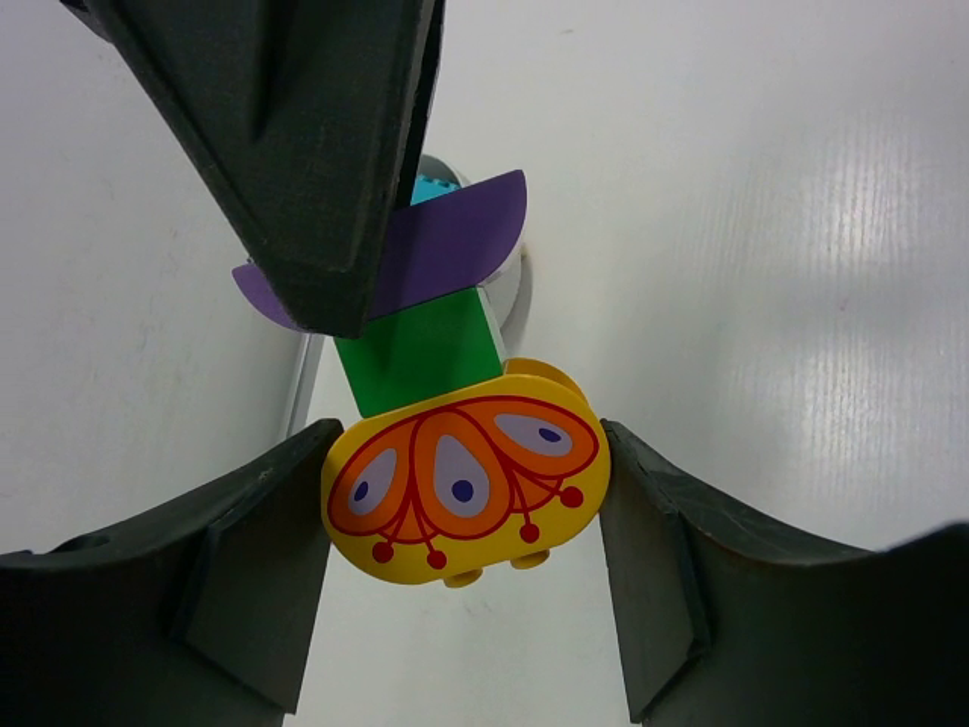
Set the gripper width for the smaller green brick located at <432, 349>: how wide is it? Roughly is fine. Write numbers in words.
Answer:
Two centimetres
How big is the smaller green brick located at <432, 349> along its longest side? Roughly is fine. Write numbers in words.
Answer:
Three centimetres
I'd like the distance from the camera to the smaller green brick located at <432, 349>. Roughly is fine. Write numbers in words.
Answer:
Twelve centimetres
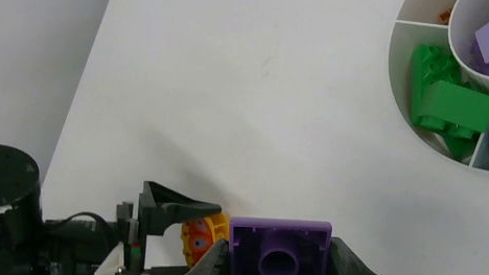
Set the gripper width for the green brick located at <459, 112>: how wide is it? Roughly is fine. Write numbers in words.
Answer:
Four centimetres
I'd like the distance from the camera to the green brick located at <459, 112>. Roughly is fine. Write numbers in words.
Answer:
Twenty-two centimetres
